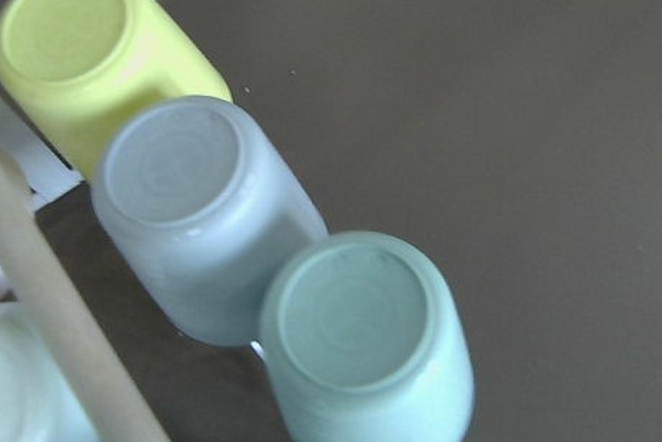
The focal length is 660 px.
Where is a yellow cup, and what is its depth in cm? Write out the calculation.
Location: (86, 50)
Edge pixels: (33, 120), (164, 10)
Span in the image = √((164 - 33)² + (120 - 10)²) = 171 px
Physical span ≈ 5.7 cm
Depth = focal length · physical span / span in the image = 660 · 5.7 / 171 = 22.0 cm
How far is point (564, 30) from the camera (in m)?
0.41
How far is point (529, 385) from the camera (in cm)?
33.4
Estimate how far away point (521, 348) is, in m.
0.34
